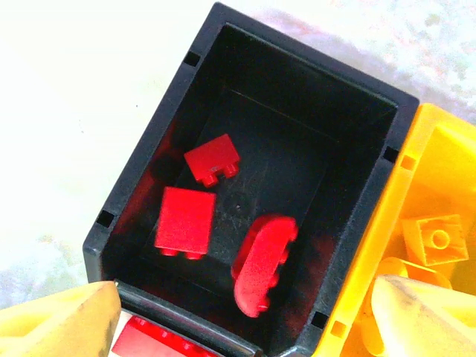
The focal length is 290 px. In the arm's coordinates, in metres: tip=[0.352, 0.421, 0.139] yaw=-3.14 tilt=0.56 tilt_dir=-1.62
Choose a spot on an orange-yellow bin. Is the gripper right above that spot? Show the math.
Orange-yellow bin: pixel (401, 193)
Going straight down, the gripper lands at: (240, 255)
Gap right in the picture ≈ 0.081 m
Gap up in the picture ≈ 0.034 m
Picture right, in the arm's axes = (cos(yaw), sin(yaw)) = (cos(-3.14), sin(-3.14)) = (-1.000, -0.002)
Picture up, in the arm's axes = (-sin(yaw), cos(yaw)) = (0.002, -1.000)
Move = gap right · picture right + gap up · picture up = 0.081 · (-1.000, -0.002) + 0.034 · (0.002, -1.000) = (-0.081, -0.034) m
Target = tip + move = (0.352, 0.421) + (-0.081, -0.034) = (0.271, 0.387) m
Length of the move = √((-0.081)² + (-0.034)²) = 0.088 m
Lined up (within 0.02 m)? 0.088 ≥ 0.02, so no
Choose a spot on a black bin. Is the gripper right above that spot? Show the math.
Black bin: pixel (297, 82)
Going straight down, the gripper lands at: (240, 255)
Gap right in the picture ≈ 0.035 m
Gap up in the picture ≈ 0.102 m
Picture right, in the arm's axes = (cos(yaw), sin(yaw)) = (cos(-3.14), sin(-3.14)) = (-1.000, -0.002)
Picture up, in the arm's axes = (-sin(yaw), cos(yaw)) = (0.002, -1.000)
Move = gap right · picture right + gap up · picture up = 0.035 · (-1.000, -0.002) + 0.102 · (0.002, -1.000) = (-0.035, -0.102) m
Target = tip + move = (0.352, 0.421) + (-0.035, -0.102) = (0.317, 0.319) m
Length of the move = √((-0.035)² + (-0.102)²) = 0.108 m
Lined up (within 0.02 m)? 0.108 ≥ 0.02, so no
